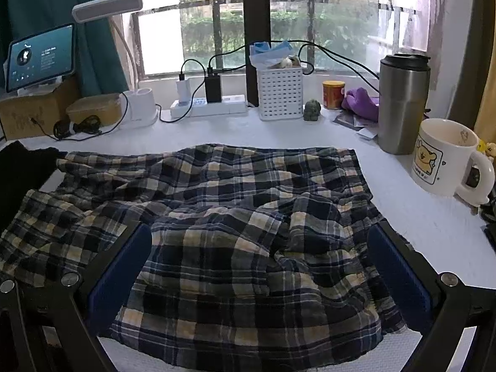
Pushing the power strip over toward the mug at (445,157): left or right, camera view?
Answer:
Right.
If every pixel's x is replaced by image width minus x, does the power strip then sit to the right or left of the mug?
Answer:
Right.
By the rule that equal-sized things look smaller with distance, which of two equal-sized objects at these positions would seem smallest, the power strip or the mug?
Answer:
The power strip.
